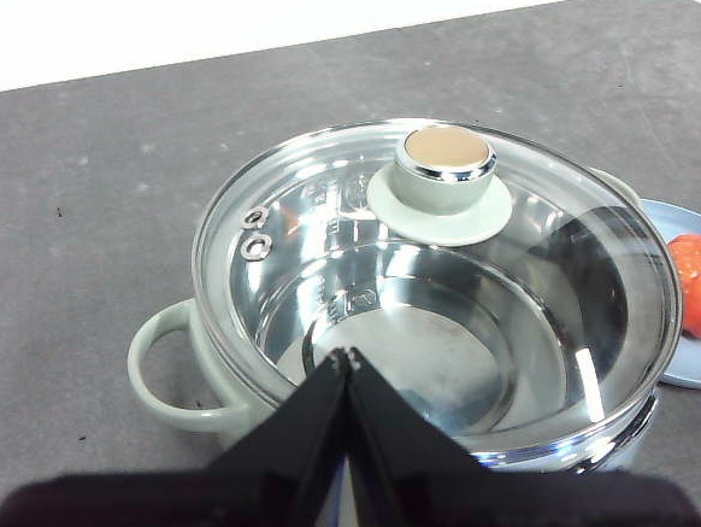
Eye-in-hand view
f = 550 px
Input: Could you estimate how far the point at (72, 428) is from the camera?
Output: about 0.350 m
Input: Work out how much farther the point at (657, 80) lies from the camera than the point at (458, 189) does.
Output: about 0.489 m
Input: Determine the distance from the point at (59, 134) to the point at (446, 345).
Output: about 0.487 m
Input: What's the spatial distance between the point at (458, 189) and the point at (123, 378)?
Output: about 0.273 m
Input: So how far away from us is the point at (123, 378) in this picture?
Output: about 0.378 m
